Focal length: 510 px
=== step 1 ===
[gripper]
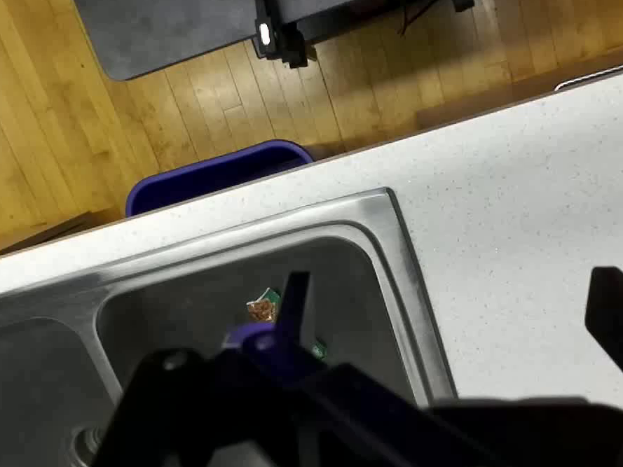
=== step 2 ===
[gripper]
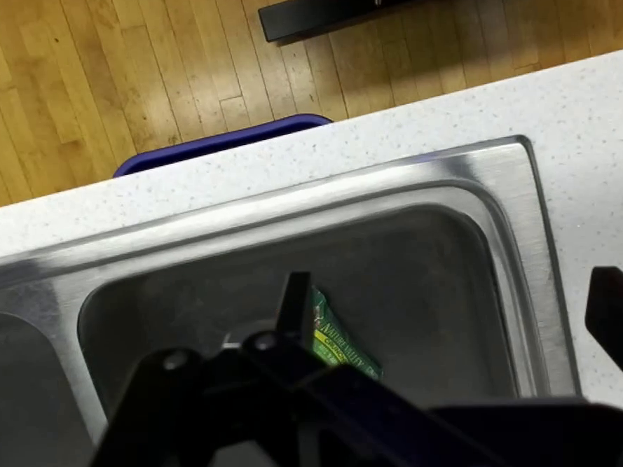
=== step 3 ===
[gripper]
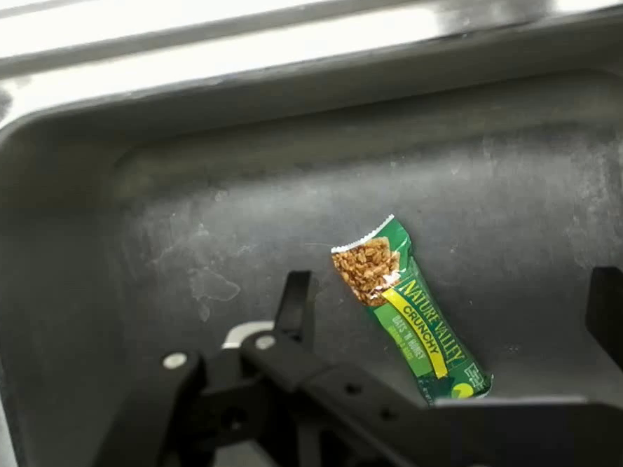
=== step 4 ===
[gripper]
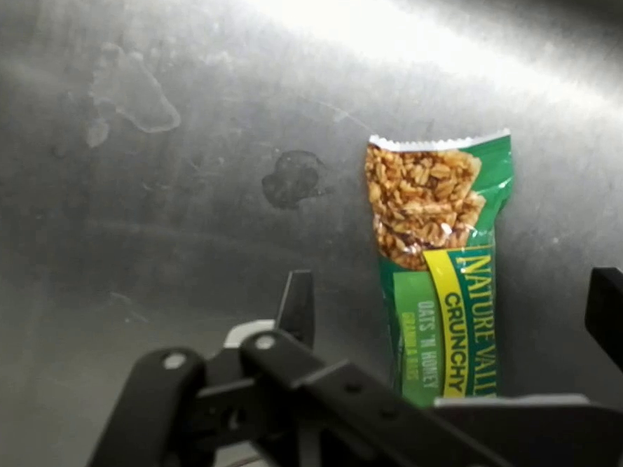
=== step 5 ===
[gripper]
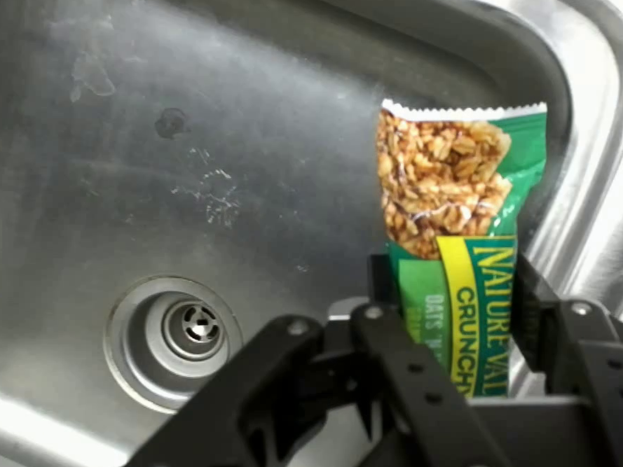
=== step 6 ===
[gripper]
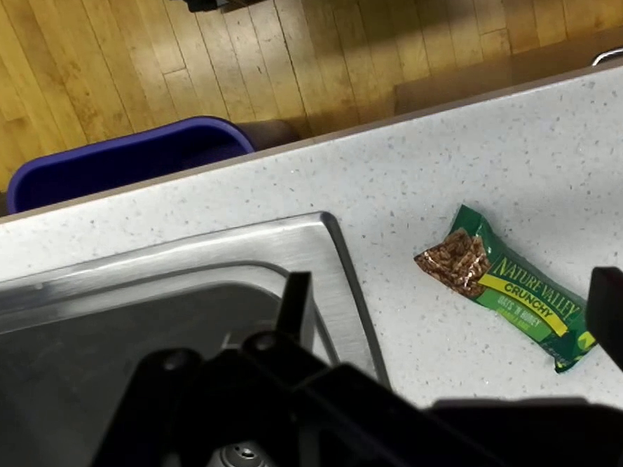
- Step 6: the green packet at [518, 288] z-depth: 31 cm.
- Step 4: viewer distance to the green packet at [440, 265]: 17 cm.
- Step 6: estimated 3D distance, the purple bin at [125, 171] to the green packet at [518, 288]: 67 cm.
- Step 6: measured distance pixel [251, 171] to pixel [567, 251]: 21 cm.
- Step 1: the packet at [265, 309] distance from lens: 74 cm.
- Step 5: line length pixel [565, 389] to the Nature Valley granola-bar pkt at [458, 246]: 5 cm.
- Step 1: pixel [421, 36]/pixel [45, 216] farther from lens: Pixel [45, 216].
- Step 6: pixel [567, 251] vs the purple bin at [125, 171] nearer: Pixel [567, 251].
